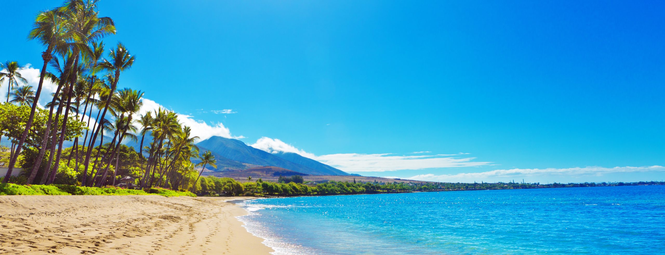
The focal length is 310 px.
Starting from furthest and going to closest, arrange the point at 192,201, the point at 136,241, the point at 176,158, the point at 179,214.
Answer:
the point at 176,158 > the point at 192,201 > the point at 179,214 > the point at 136,241

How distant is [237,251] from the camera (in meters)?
12.8

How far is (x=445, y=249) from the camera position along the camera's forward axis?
1716 cm

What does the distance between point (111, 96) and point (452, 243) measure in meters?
32.7

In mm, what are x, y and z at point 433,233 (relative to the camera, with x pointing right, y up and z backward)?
(7670, -8086, -23750)

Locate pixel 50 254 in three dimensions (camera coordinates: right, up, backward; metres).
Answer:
(-6.72, -3.01, -7.43)

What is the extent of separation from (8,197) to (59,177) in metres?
26.4

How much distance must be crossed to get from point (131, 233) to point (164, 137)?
40573 millimetres

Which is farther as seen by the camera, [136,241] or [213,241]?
[213,241]

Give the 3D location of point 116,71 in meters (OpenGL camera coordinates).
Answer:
(-21.92, 5.67, -31.59)

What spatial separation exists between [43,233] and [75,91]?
2845 cm

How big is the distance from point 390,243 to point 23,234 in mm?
15951

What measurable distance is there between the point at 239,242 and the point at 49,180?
79.1 feet

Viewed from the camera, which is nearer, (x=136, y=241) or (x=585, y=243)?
(x=136, y=241)

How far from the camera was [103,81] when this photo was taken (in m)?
33.8

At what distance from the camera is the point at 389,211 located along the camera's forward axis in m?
53.9

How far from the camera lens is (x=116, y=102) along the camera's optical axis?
35.7 metres

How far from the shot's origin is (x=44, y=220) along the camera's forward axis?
460 inches

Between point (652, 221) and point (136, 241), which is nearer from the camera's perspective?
point (136, 241)

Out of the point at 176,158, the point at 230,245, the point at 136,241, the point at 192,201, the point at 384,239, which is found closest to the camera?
the point at 136,241

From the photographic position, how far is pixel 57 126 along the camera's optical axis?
967 inches

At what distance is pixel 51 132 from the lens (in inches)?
1305

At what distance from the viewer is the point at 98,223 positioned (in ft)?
44.0
